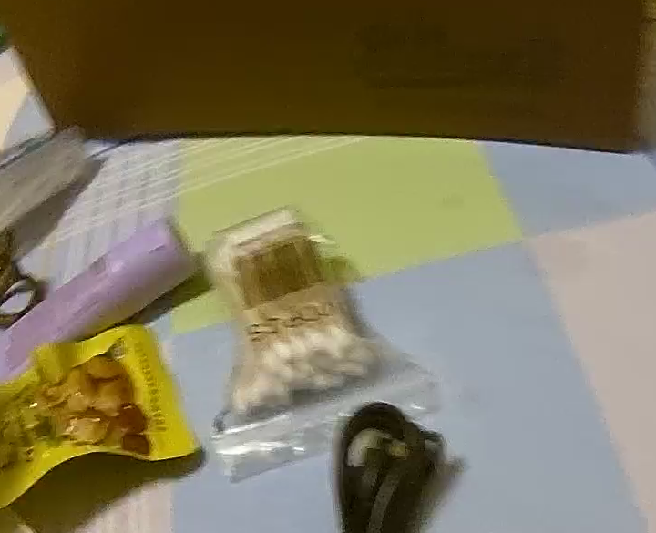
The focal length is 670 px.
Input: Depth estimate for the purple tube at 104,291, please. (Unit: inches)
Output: 11 in.
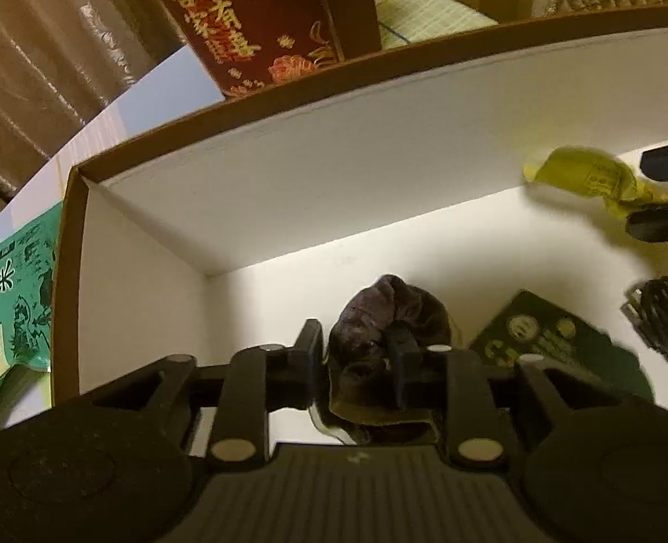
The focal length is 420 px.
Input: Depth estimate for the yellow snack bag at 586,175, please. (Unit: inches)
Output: 6 in.
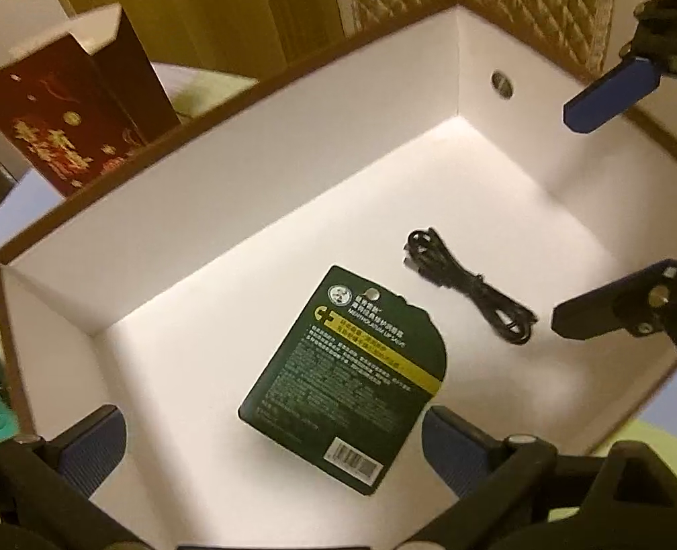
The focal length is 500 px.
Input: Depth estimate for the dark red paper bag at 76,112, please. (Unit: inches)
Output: 12 in.
